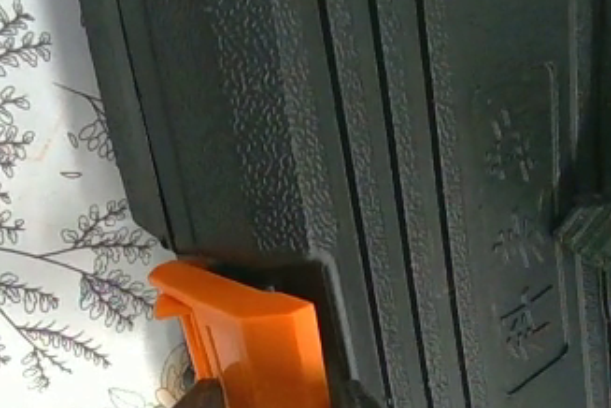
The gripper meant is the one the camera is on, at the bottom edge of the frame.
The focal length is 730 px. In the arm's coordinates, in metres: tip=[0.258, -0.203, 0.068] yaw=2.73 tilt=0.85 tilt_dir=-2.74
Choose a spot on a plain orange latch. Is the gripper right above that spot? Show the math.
Plain orange latch: pixel (251, 339)
Where the gripper would land: (145, 322)
Error right in the image: about -0.012 m (measured in the arm's xy plane; from this camera angle, the point appears right of the landing spot)
Error up in the image: about 0.017 m (measured in the arm's xy plane; from this camera angle, the point appears below the landing spot)
Image right, in the arm's axes = (cos(yaw), sin(yaw)) = (cos(2.73), sin(2.73)) = (-0.916, 0.400)
Image up, in the arm's axes = (-sin(yaw), cos(yaw)) = (-0.400, -0.916)
Move = error right * image right + error up * image up = -0.012 * (-0.916, 0.400) + 0.017 * (-0.400, -0.916) = (0.004, -0.020) m
New position = tip + move = (0.258, -0.203) + (0.004, -0.020) = (0.262, -0.223) m
Length of the move = sqrt(0.004^2 + (-0.020)^2) = 0.02040 m
Lined up (within 0.02 m)? 0.02040 >= 0.02, so no
